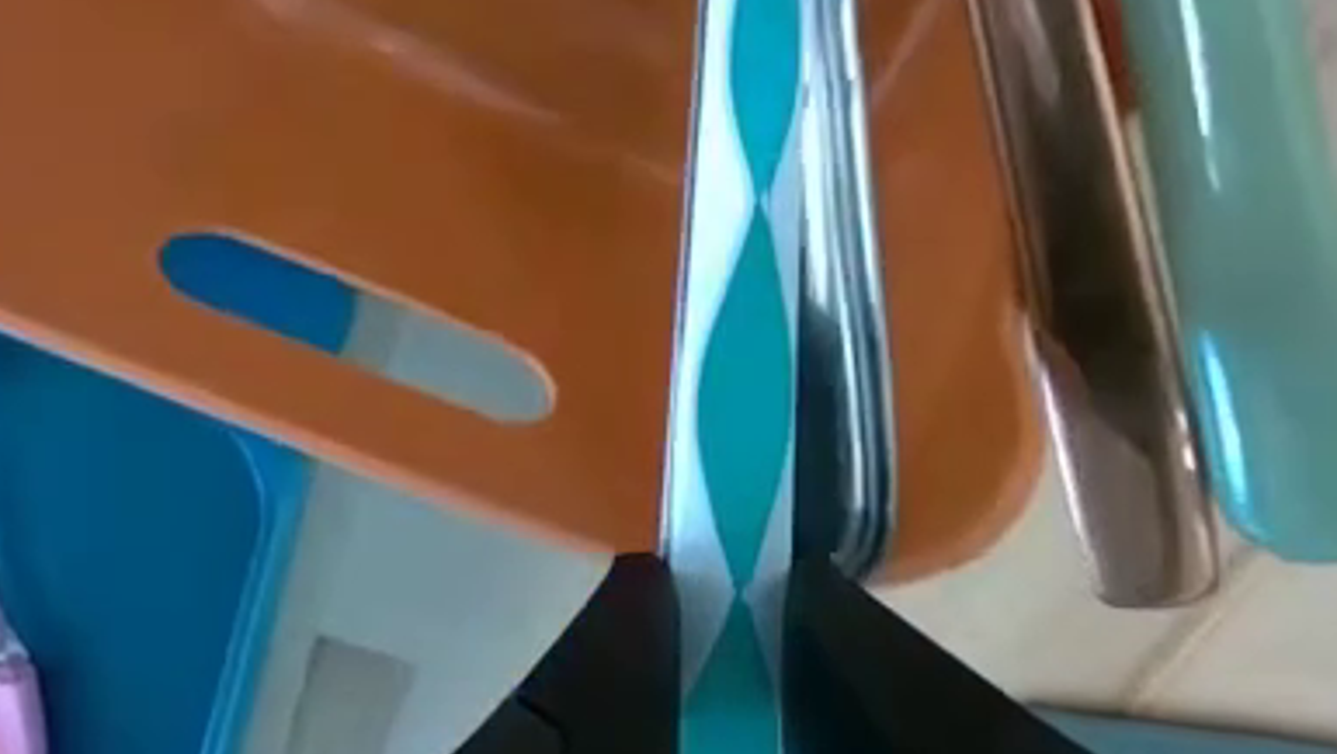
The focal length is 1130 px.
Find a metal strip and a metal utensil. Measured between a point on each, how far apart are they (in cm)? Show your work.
Metal strip: at (842, 297), depth ≈ 10.3 cm
Metal utensil: at (1067, 231), depth ≈ 12.2 cm
Offset in the image plane ≈ 3.0 cm
Depth offset = 12.2 − 10.3 = 1.9 cm
Distance = √(offset in the image plane² + depth offset²) = √(3.0² + 1.9²) = 3.6 cm
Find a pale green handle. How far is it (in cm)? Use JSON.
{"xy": [1241, 231], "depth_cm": 11.2}
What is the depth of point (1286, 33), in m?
0.11
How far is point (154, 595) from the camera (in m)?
0.24
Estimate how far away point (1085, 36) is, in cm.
11.3
